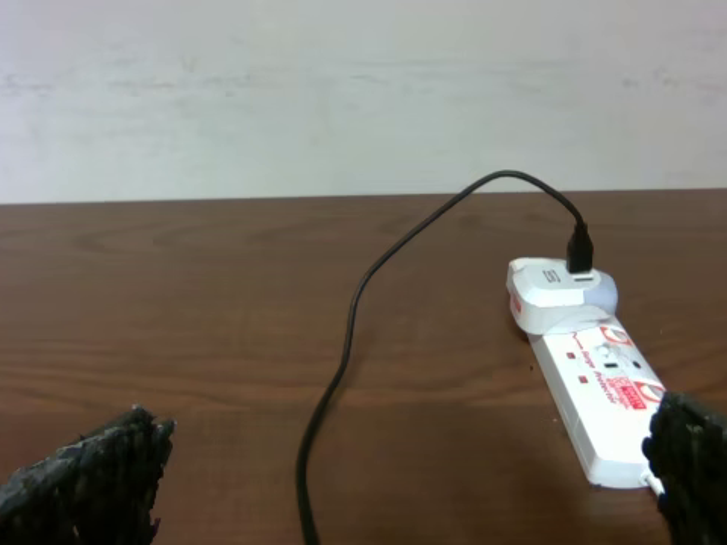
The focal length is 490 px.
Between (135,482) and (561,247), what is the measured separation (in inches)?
18.64

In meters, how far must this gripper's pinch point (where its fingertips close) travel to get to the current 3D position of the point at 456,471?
0.207

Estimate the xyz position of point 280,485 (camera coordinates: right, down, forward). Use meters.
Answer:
(-0.046, 0.120, 0.280)

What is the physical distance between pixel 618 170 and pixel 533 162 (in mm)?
109

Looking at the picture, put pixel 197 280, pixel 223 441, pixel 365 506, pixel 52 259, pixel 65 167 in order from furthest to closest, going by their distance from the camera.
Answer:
pixel 65 167 → pixel 52 259 → pixel 197 280 → pixel 223 441 → pixel 365 506

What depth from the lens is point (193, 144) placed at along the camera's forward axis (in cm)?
59.7

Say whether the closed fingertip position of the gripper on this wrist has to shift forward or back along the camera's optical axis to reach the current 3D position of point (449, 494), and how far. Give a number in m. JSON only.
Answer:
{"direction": "forward", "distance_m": 0.173}

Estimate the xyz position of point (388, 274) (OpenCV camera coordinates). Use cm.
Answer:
(2.4, 0.2, 46.4)

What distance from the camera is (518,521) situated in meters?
0.251

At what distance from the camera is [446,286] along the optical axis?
17.39 inches

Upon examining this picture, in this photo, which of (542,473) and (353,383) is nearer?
(542,473)

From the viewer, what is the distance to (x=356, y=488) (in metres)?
0.275

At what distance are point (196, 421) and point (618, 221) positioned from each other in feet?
1.552

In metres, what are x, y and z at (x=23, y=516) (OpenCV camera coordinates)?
(-0.044, 0.032, 0.066)

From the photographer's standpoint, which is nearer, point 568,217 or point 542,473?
point 542,473

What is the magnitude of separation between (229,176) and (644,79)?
501mm

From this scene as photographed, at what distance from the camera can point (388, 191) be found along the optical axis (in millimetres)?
622

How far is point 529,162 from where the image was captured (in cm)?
59.3

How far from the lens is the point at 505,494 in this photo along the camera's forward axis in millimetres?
264

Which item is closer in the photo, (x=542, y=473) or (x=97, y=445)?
(x=97, y=445)

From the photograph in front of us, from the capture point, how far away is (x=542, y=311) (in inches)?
12.94

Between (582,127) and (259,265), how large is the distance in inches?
15.96

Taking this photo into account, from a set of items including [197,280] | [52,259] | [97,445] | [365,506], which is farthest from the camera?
[52,259]

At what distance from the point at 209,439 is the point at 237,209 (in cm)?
35.0

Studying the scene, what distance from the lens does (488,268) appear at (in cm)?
46.4

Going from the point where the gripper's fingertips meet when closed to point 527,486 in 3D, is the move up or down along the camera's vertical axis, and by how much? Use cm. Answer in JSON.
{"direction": "down", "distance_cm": 8.5}

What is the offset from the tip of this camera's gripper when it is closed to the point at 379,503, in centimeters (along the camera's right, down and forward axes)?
(0.4, 9.1, 17.1)
